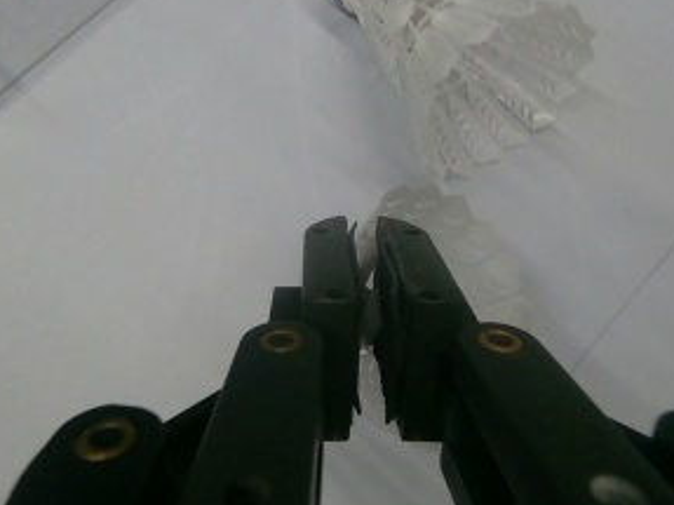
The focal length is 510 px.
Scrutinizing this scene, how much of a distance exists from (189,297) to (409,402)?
0.398 ft

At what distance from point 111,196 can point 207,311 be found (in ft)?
0.211

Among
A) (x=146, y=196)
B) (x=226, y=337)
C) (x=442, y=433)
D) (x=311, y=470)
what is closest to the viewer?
(x=311, y=470)

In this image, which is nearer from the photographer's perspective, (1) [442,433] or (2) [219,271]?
(1) [442,433]

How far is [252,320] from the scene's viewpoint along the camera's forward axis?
0.178 meters

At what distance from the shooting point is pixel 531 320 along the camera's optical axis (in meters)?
0.167

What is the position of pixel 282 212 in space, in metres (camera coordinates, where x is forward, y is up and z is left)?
(0.190, 0.015, 0.020)

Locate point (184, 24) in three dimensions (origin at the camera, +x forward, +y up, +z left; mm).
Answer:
(223, 101, 68)

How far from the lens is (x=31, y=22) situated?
23.2cm

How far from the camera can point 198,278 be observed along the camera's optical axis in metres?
0.185

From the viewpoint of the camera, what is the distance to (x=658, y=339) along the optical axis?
16.2cm

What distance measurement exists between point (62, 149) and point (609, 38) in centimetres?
22.4

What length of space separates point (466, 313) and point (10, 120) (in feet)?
0.729

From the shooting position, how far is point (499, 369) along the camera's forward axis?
66mm

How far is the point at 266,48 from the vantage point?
0.704 ft

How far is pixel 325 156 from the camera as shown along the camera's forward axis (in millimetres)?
195

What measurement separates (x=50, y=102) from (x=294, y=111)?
11.0 cm

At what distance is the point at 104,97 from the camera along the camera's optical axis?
0.215m

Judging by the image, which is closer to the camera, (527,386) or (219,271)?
(527,386)

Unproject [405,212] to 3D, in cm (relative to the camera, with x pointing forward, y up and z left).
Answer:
(17.9, 1.4, -2.4)

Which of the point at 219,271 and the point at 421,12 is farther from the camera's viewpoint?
the point at 219,271

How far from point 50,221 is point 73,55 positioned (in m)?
0.081

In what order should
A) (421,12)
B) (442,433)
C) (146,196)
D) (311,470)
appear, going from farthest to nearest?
(146,196) → (421,12) → (442,433) → (311,470)
